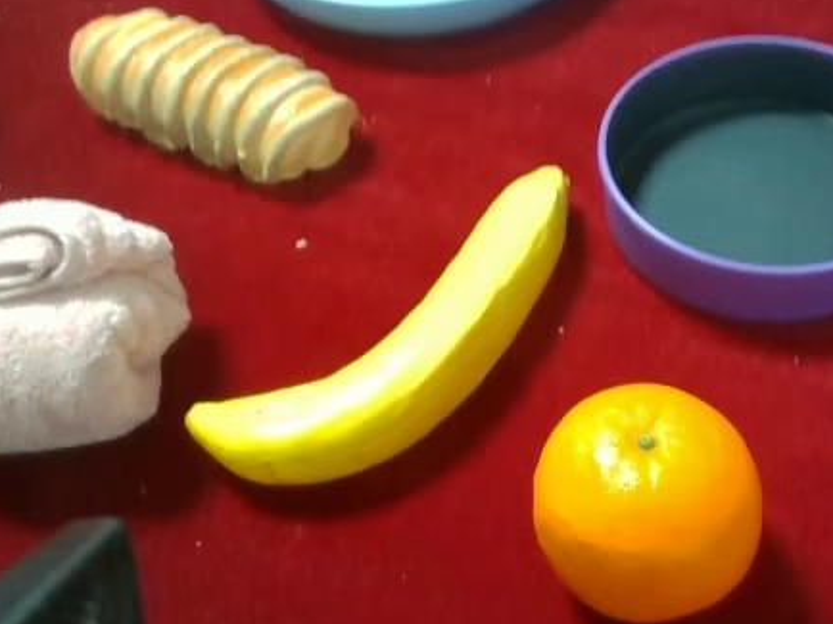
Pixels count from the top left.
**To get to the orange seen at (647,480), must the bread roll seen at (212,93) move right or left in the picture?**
Right

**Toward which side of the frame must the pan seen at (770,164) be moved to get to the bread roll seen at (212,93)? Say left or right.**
Left

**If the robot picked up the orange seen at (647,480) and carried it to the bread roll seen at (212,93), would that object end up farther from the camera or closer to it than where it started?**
Farther

